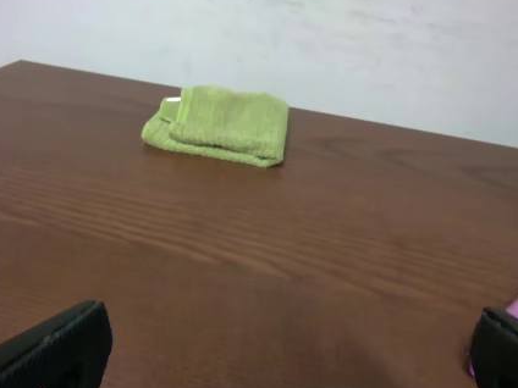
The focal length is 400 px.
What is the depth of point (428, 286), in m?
0.338
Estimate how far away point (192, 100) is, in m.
0.494
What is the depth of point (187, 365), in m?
0.254
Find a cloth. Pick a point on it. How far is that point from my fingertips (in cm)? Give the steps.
Where the fingertips would meet: pixel (285, 324), depth ≈ 9.5 cm
Cloth: pixel (225, 125), depth ≈ 48.0 cm
Forward = object depth - fingertip depth = 48.0 - 9.5 = 38.5 cm
Right of the fingertips ≈ -7.6 cm
Down from the fingertips ≈ -10.6 cm
Distance = √(forward² + right² + down²) = √(38.5² + (-7.6)² + (-10.6)²) = 40.6 cm
